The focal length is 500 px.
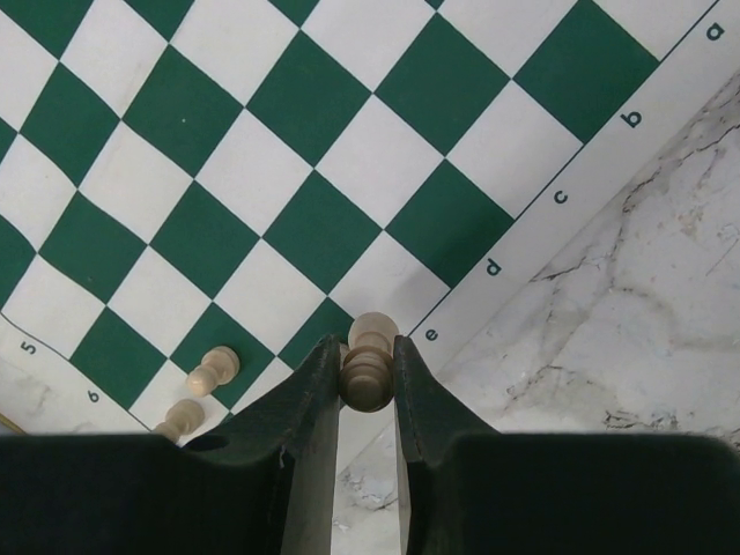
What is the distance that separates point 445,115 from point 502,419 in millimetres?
128

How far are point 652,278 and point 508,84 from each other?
93mm

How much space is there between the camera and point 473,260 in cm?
19.9

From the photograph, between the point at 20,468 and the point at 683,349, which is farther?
the point at 683,349

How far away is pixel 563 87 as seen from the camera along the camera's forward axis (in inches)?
7.10

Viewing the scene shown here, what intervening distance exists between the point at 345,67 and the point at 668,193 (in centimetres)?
13.1

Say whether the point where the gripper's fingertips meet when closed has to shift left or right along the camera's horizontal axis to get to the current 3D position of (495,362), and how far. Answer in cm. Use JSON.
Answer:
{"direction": "right", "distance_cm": 5.3}

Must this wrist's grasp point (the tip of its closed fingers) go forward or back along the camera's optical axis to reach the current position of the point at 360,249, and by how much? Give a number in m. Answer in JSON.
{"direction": "forward", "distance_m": 0.057}

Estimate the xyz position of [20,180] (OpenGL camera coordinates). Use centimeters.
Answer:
(-15.4, 4.3, -22.6)

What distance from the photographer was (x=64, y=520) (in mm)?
31

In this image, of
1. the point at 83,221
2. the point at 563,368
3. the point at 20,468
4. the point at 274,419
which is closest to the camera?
the point at 20,468

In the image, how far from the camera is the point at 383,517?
0.232 meters

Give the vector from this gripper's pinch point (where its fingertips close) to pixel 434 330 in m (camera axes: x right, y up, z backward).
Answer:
(0.027, -0.001, -0.059)

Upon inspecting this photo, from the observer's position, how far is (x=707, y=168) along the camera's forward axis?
0.178m

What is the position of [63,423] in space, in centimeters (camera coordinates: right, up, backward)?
(-15.2, -7.3, -25.2)

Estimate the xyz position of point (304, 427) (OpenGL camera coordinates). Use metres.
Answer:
(-0.011, -0.024, -0.082)

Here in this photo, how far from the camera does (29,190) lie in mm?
226

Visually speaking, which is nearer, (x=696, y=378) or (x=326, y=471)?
(x=326, y=471)

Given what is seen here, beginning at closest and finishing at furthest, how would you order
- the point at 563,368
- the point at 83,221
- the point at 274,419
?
the point at 274,419 → the point at 563,368 → the point at 83,221

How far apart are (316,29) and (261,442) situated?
16.7 centimetres

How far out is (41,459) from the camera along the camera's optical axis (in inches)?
1.34

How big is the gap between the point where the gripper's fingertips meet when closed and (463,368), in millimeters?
75

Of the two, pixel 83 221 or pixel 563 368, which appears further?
pixel 83 221

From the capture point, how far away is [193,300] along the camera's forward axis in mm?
224

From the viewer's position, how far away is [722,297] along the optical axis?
0.186 m

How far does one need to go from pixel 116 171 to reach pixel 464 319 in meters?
0.160

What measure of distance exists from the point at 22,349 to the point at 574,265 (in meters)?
0.252
